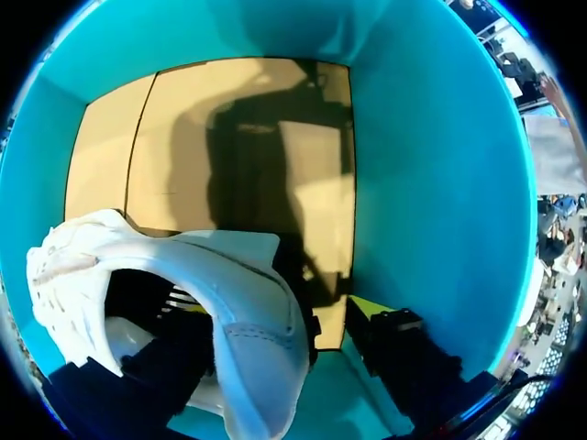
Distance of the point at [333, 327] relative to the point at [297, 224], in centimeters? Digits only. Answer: 9.9
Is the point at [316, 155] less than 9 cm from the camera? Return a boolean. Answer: False
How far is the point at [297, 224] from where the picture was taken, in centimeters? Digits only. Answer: 14.8
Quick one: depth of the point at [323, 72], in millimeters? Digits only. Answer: 147
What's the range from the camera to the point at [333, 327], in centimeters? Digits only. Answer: 15.4
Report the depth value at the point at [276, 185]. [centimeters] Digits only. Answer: 14.6
